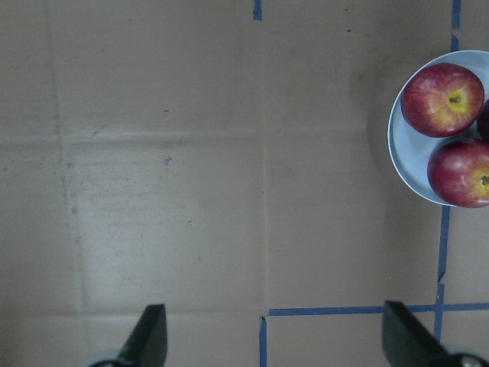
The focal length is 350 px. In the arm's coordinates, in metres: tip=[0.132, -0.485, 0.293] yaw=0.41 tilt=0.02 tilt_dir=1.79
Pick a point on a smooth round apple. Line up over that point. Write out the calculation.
Smooth round apple: pixel (442, 99)
Where the gripper would land: (256, 209)
Offset right in the image: about 0.191 m
Offset up in the image: about 0.123 m
Image right, in the arm's axes = (cos(yaw), sin(yaw)) = (cos(0.41), sin(0.41)) = (0.917, 0.399)
Image up, in the arm's axes = (-sin(yaw), cos(yaw)) = (-0.399, 0.917)
Move = offset right * image right + offset up * image up = 0.191 * (0.917, 0.399) + 0.123 * (-0.399, 0.917) = (0.126, 0.189) m
Target = tip + move = (0.132, -0.485) + (0.126, 0.189) = (0.258, -0.296) m
Distance to move = sqrt(0.126^2 + 0.189^2) = 0.227 m
Lined up already (within 0.02 m)? 0.227 >= 0.02, so no
